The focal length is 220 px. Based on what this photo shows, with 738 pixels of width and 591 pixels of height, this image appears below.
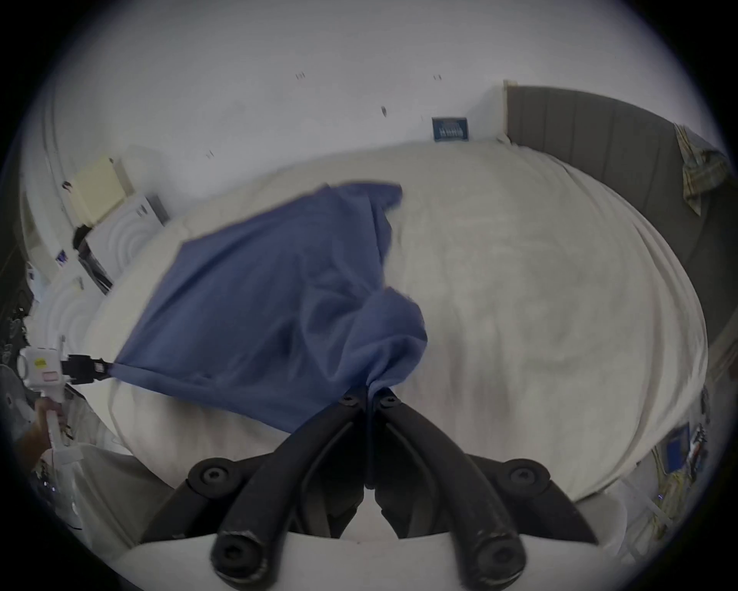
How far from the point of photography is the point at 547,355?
0.160m

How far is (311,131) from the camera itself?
847mm

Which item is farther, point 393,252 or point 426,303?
point 393,252

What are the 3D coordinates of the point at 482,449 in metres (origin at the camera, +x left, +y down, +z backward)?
(-0.090, 0.121, -0.130)

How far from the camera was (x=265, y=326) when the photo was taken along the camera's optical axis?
238mm

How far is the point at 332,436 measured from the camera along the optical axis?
0.068 metres

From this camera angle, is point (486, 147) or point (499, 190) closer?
point (499, 190)

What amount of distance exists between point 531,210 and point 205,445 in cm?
58.7

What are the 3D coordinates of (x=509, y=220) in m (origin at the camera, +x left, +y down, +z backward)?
(-0.232, -0.124, -0.298)

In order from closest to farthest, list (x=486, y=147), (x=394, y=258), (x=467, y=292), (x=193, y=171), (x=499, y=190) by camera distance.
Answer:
(x=467, y=292), (x=394, y=258), (x=499, y=190), (x=486, y=147), (x=193, y=171)

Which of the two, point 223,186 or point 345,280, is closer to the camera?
point 345,280

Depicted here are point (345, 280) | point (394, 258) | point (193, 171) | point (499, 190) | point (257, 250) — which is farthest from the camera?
point (193, 171)

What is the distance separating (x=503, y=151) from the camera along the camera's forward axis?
0.553 metres

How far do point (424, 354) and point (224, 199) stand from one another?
1045 mm

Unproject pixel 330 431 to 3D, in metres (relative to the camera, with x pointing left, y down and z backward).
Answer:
(0.014, 0.050, -0.070)

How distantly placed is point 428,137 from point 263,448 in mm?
1219

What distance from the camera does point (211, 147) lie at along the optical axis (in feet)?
2.719

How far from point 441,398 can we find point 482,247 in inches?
8.24

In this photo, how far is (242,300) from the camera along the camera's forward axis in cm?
27.4

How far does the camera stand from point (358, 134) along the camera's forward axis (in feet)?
2.847

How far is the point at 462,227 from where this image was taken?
0.306 metres

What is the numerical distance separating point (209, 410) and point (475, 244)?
0.399m

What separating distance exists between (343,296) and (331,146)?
101.2cm
